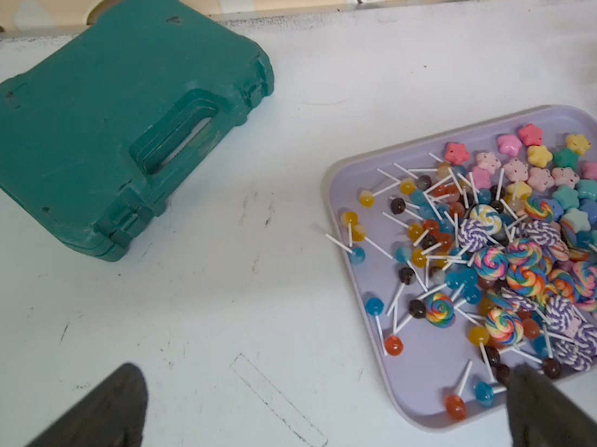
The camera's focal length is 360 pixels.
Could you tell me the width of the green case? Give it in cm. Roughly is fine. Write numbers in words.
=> twenty-four centimetres
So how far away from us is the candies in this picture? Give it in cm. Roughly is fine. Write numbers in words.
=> thirty centimetres
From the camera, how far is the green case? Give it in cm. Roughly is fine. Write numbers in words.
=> thirty-two centimetres
